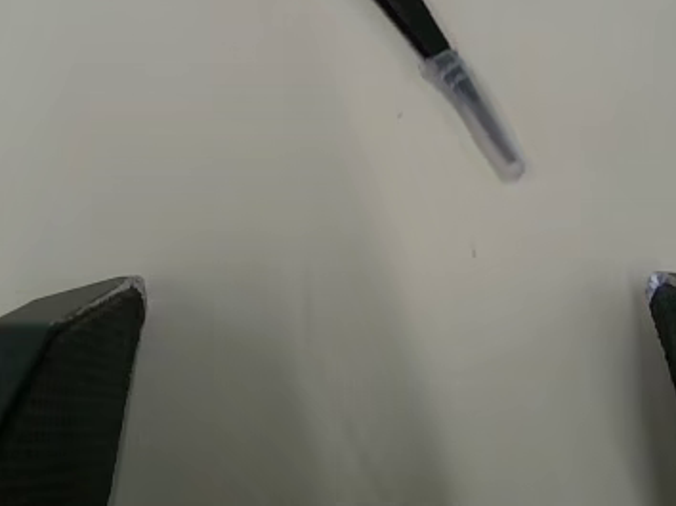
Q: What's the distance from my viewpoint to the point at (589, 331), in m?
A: That's 0.102m.
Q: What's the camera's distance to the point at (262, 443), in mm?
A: It's roughly 96mm from the lens.
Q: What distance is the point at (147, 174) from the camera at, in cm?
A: Estimated at 11.0cm.
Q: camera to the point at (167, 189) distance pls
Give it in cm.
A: It's roughly 11.0cm from the lens.
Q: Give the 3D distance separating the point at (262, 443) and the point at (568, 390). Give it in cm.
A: My estimate is 4.0cm.
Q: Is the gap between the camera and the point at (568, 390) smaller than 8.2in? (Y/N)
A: Y
